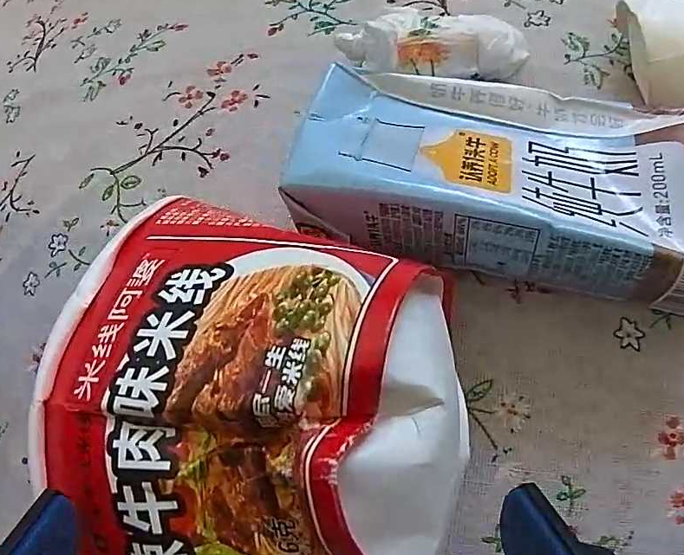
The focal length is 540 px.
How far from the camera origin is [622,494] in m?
0.117

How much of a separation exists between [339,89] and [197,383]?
9.0 cm

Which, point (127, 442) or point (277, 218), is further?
point (277, 218)

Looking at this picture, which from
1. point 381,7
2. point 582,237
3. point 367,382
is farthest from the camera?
point 381,7

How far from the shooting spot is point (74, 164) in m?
0.193

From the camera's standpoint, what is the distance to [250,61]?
19.4cm

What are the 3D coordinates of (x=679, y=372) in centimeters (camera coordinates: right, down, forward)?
(9.4, 2.3, 12.5)

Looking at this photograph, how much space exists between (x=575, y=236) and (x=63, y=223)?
6.77 inches

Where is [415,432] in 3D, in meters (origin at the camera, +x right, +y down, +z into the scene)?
(0.013, 0.027, 0.092)

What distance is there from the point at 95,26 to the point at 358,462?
0.251m

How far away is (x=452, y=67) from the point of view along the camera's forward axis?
150mm

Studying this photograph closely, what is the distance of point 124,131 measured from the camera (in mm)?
193

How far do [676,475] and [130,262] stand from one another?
15.2 centimetres

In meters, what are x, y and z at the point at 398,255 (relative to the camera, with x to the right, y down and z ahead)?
(0.015, -0.006, 0.140)

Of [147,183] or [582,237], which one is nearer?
[582,237]

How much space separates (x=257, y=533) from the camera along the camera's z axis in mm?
87

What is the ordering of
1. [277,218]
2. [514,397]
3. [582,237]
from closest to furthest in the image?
[582,237] → [514,397] → [277,218]

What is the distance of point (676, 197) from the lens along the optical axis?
11.3 centimetres

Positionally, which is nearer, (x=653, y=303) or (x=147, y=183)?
(x=653, y=303)

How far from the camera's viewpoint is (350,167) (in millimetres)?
127

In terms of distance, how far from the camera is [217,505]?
0.089m

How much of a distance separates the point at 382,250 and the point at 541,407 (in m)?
0.059

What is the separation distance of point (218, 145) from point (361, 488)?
0.135 metres
